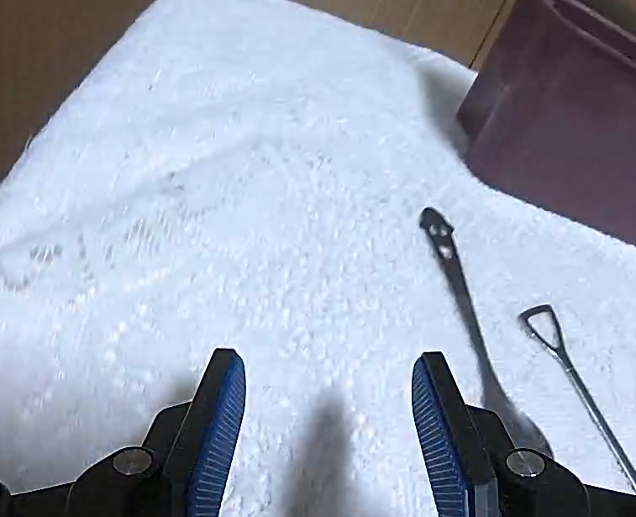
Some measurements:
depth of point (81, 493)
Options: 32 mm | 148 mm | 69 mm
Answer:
69 mm
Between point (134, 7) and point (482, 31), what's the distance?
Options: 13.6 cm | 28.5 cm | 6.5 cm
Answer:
28.5 cm
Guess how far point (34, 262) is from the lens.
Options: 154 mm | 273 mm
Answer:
154 mm
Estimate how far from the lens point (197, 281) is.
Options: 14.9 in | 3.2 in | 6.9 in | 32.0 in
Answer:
6.9 in
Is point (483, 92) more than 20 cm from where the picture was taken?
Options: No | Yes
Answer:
Yes
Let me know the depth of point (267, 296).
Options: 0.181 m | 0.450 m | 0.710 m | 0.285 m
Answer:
0.181 m
